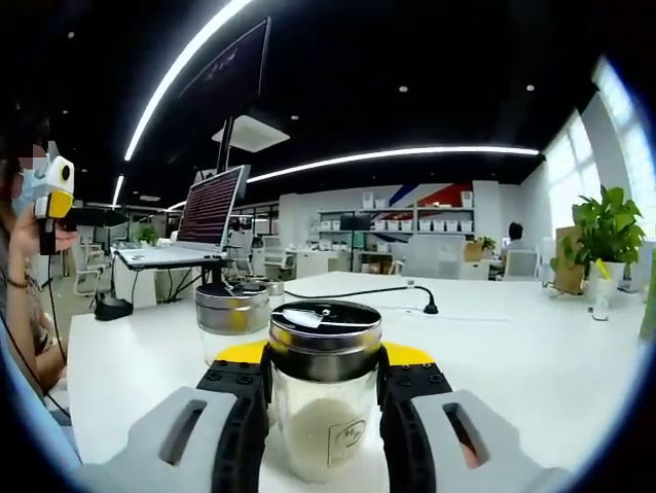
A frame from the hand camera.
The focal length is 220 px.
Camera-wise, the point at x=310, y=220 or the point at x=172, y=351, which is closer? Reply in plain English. It looks like the point at x=172, y=351 is nearer.
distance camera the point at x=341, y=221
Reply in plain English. The camera is 414.7 centimeters from the point at x=341, y=221.
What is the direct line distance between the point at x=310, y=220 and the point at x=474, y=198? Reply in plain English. About 405.0 centimeters, straight-line.
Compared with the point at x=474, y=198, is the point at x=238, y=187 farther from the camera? no
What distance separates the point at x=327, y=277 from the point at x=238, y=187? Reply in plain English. About 61.3 centimeters apart.
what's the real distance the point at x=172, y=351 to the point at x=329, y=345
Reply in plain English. Approximately 28.1 centimeters.
